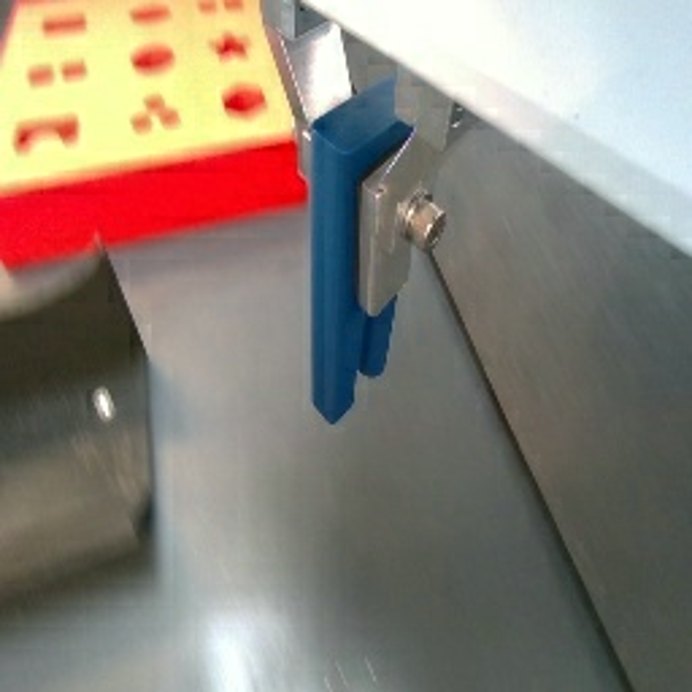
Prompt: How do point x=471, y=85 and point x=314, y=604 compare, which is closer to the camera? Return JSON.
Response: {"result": "point x=471, y=85"}

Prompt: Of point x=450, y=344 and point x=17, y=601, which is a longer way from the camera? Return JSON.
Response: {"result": "point x=450, y=344"}

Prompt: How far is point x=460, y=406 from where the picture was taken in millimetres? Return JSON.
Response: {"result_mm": 264}

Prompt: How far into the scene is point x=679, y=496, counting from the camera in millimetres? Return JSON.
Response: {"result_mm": 188}

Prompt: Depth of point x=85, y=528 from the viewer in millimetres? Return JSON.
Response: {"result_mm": 196}

